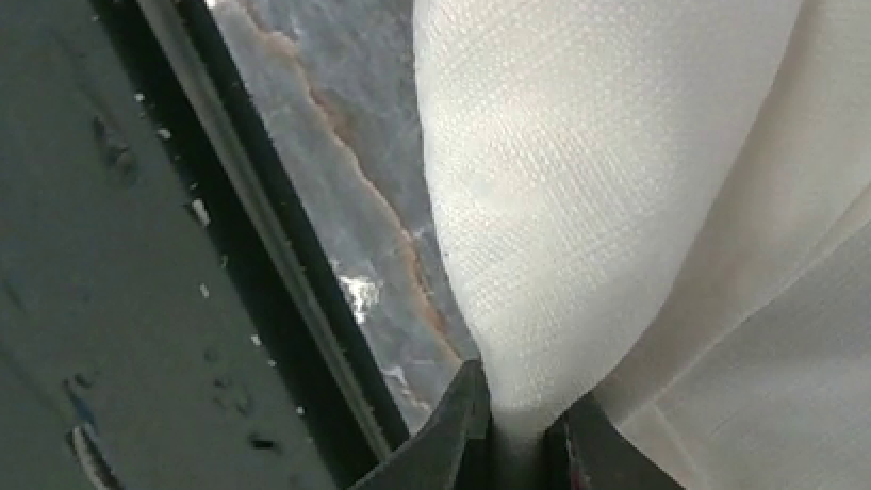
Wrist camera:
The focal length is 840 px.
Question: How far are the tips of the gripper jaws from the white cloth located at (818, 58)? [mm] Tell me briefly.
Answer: 73 mm.

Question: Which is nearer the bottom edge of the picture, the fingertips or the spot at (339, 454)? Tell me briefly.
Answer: The spot at (339, 454) is closer to the bottom edge than the fingertips.

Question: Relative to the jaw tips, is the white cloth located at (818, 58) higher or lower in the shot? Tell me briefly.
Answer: In the shot, the white cloth located at (818, 58) appears higher than the jaw tips.

